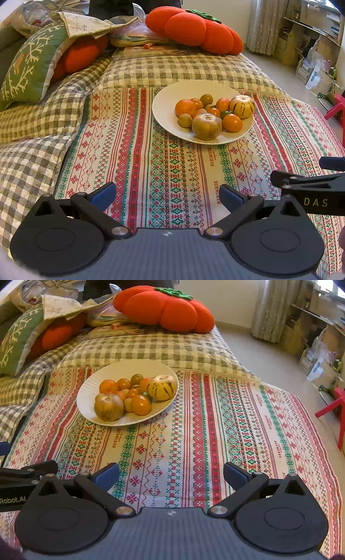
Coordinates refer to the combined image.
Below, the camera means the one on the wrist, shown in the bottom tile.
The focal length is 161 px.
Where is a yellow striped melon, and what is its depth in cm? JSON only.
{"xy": [163, 387], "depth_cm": 26.0}
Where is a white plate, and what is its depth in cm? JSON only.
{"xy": [90, 387], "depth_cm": 31.6}
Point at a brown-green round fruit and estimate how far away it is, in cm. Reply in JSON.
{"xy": [108, 407], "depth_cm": 23.9}
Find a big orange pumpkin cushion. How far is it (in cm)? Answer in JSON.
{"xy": [163, 309], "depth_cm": 37.3}
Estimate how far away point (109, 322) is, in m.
0.487
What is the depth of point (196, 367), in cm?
37.8
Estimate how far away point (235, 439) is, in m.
0.283
